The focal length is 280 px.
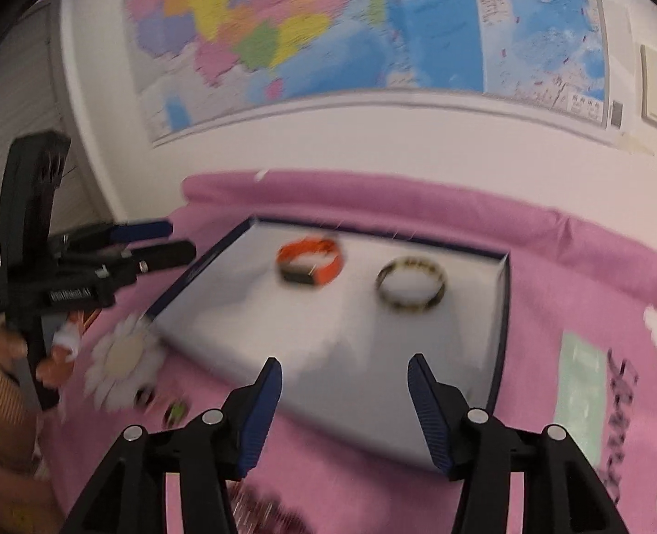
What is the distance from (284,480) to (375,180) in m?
0.329

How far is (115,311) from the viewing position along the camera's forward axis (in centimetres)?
30.4

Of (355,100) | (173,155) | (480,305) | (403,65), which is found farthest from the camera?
(173,155)

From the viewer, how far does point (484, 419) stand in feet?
0.207

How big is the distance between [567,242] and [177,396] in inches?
16.08

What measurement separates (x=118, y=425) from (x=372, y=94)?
0.434 metres

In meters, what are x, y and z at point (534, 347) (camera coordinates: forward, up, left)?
(0.167, -0.058, -0.158)

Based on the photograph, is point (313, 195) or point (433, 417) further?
point (313, 195)

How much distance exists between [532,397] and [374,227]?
0.209 metres

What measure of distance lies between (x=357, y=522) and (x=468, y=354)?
0.137 m

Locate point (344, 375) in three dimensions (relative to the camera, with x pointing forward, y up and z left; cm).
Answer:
(18.8, -7.6, -1.1)

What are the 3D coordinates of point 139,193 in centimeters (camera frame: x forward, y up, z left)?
(88.5, 30.0, 72.9)

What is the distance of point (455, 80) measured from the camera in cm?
22.2

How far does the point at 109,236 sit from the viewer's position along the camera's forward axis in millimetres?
188

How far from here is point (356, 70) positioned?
0.273m

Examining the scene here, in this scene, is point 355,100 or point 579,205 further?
point 355,100

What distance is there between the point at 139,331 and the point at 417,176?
14.73 inches

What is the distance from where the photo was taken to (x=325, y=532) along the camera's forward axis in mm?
105

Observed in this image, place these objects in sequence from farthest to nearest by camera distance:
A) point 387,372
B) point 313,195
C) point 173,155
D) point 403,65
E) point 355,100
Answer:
point 173,155, point 313,195, point 355,100, point 403,65, point 387,372

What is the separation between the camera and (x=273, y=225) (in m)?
0.342

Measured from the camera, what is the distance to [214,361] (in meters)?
0.217

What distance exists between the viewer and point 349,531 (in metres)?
0.104

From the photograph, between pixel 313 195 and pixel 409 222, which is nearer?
pixel 409 222
